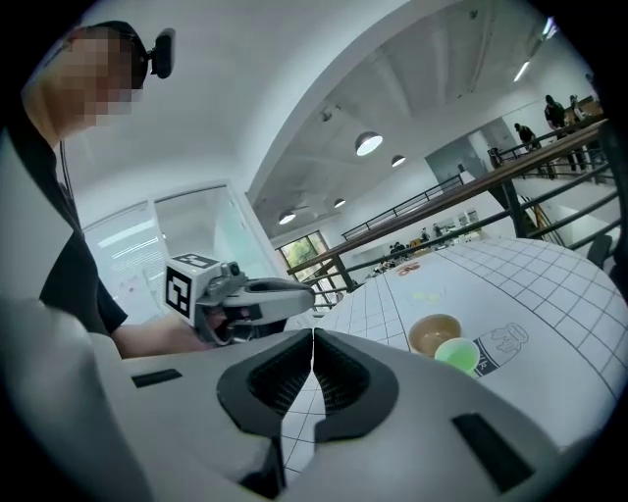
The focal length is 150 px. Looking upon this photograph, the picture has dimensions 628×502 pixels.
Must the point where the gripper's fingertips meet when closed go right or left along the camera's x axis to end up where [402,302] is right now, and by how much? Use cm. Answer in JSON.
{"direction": "right", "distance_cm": 32.5}

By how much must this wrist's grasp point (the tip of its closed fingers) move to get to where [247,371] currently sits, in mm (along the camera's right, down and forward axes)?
(-25, 0, -51)

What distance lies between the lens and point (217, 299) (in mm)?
146

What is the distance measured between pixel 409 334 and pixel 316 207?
5.20 metres

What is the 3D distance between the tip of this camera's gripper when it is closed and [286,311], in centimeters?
5.5

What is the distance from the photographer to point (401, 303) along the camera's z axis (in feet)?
1.56

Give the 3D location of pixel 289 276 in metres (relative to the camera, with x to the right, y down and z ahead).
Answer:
(-0.309, 0.235, 1.780)

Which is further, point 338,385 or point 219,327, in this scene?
point 219,327

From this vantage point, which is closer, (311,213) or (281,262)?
(281,262)

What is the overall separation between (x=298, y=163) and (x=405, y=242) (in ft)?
16.49

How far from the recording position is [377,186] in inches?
226.32

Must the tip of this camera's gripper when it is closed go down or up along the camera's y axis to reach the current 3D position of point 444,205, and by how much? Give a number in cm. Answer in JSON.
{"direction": "up", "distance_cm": 34.3}

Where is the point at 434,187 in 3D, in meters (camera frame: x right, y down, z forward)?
(4.515, -2.668, 4.390)

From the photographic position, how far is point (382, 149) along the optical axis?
445.7 cm

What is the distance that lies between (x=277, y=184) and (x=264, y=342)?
484.7 cm

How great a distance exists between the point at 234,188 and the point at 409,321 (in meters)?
2.09

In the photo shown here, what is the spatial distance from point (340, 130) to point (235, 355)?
4727mm

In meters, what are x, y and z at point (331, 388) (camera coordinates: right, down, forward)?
(0.010, 0.086, 0.077)

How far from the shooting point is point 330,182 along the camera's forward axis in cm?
538.6

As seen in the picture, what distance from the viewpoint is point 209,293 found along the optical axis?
147 mm

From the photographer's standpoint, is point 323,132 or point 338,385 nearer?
point 338,385

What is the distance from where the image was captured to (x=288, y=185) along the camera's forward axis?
4.55 meters

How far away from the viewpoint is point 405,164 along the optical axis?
4714mm

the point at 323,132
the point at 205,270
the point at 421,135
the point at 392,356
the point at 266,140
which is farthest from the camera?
the point at 421,135

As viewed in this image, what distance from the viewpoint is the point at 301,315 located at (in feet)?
5.71

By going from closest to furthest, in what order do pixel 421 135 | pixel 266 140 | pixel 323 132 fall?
pixel 266 140
pixel 323 132
pixel 421 135

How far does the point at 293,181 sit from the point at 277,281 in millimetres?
4993
